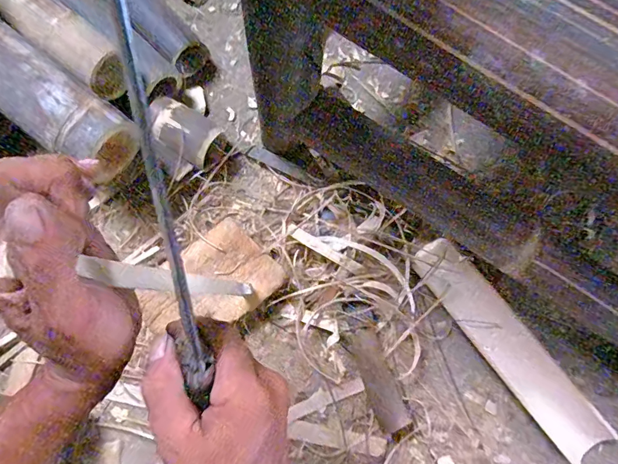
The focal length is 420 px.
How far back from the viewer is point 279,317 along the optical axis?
1.816 ft

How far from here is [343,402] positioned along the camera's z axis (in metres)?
0.527

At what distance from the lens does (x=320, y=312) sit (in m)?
0.542

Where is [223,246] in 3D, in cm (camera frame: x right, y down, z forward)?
(-10.7, 1.8, 52.8)

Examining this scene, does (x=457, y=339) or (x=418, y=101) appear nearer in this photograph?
(x=457, y=339)

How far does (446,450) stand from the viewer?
0.519 m

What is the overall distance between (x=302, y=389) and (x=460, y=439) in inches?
8.07

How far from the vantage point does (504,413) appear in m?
0.527

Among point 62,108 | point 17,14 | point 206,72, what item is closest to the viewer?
point 62,108

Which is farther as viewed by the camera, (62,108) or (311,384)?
(311,384)

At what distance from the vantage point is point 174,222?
54.5 centimetres

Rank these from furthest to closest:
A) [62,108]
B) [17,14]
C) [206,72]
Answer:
[206,72] → [17,14] → [62,108]

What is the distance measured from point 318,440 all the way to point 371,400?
0.081 m

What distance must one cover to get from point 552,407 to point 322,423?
0.286 meters

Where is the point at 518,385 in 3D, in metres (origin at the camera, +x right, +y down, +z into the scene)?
(0.263, 0.193, 0.529)

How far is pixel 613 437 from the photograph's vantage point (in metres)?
0.506

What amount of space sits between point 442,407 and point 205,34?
2.042ft

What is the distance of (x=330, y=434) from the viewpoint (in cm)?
51.4

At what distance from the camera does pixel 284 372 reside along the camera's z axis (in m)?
0.524

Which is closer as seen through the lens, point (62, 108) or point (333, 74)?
point (62, 108)

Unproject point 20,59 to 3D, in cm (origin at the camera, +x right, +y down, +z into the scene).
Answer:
(-32.0, -19.1, 46.7)

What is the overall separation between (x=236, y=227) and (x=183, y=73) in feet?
0.762

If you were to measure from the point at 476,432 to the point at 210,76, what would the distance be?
598mm
